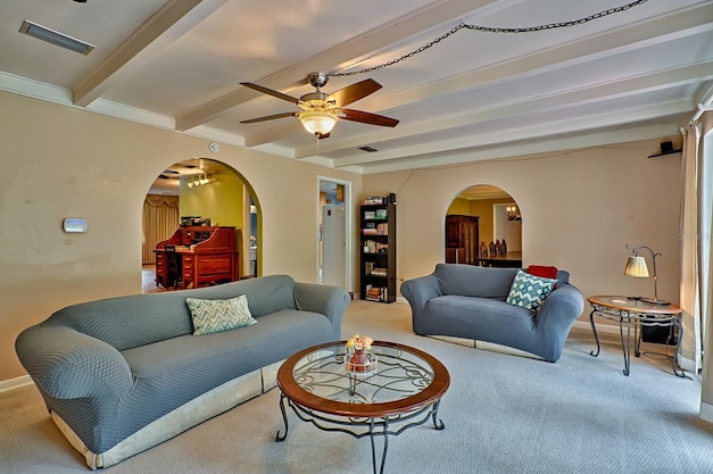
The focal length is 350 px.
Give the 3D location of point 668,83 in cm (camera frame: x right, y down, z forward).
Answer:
(257, -126, 289)

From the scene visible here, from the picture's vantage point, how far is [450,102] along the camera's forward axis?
3592 millimetres

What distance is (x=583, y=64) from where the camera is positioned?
9.10 ft

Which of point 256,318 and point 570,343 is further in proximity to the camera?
point 570,343

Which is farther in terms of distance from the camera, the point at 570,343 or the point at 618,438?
the point at 570,343

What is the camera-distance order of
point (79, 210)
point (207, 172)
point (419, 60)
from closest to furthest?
point (419, 60), point (79, 210), point (207, 172)

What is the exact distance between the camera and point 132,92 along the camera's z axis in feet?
10.7

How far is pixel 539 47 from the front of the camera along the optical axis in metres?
2.53

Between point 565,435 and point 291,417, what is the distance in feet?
5.76

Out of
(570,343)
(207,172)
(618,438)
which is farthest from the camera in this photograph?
(207,172)

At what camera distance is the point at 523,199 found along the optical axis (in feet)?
17.1

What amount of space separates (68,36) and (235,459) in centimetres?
291

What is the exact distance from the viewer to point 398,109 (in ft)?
11.8

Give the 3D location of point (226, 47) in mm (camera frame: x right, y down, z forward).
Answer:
(-906, -1328, 2435)

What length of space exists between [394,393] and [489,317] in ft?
7.06

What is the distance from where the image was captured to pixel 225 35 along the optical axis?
2.30 m

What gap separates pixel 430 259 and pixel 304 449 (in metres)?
4.53

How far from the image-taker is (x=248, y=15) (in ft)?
6.86

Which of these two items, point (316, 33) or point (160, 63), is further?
point (160, 63)

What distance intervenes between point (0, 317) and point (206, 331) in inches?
69.8

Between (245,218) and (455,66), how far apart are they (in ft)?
16.0

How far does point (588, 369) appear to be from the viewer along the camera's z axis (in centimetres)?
322

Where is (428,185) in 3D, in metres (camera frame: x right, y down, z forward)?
(1.27, -0.90, 6.18)
